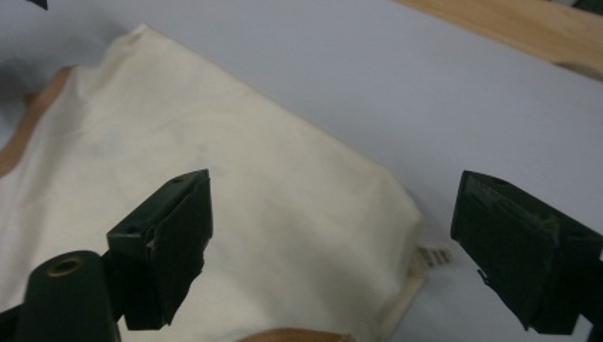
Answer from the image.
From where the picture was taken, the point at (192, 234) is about 8.3 cm away.
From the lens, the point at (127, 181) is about 18.7 cm away.
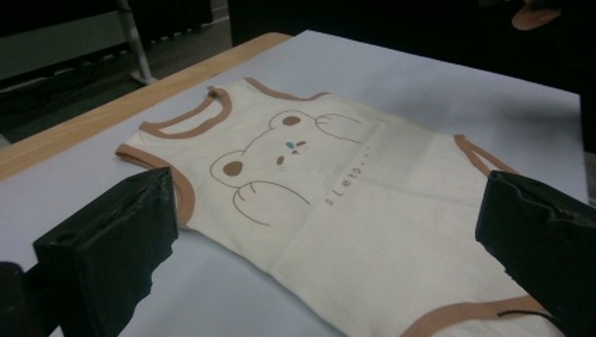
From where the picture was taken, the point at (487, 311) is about 21.4 cm away.
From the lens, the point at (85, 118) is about 43.2 cm away.
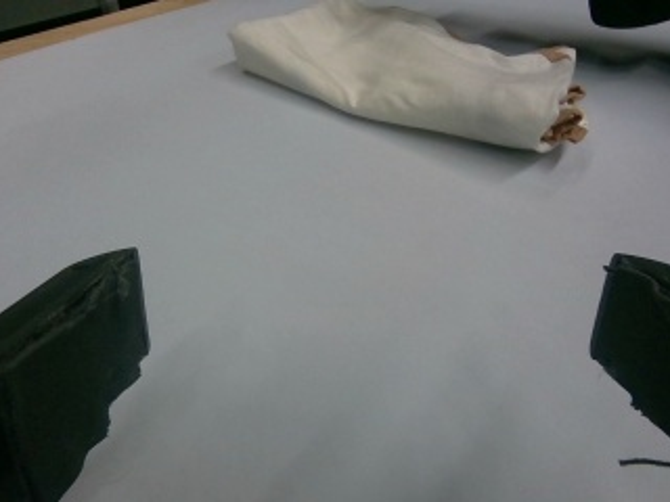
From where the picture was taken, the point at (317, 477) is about 12.7 cm away.
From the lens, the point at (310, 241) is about 19.5 cm away.
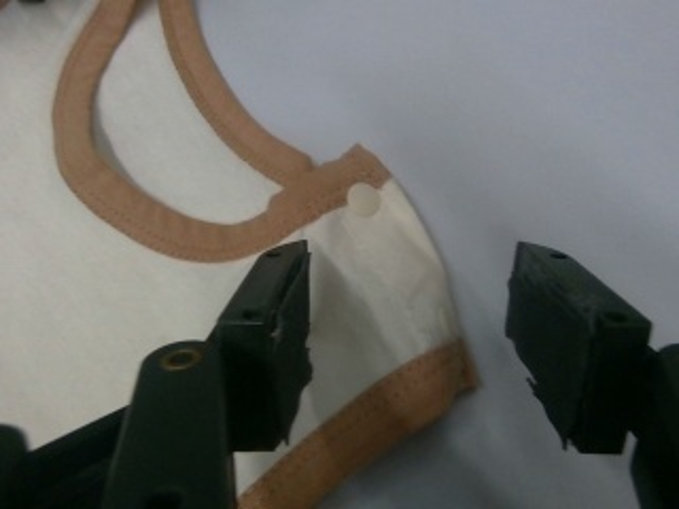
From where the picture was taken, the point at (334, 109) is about 14.1 cm away.
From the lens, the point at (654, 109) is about 13.3 cm away.
